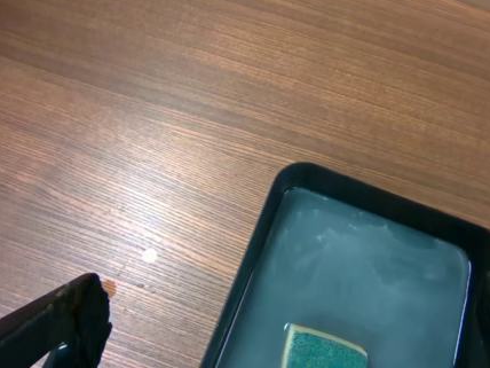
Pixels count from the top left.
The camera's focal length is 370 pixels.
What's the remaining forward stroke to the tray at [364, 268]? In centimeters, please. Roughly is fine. 16 centimetres
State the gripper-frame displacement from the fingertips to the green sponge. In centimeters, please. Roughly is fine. Right 2 centimetres, down 15 centimetres, forward 10 centimetres
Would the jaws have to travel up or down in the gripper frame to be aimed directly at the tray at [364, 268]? Down
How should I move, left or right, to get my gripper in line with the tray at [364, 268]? Right
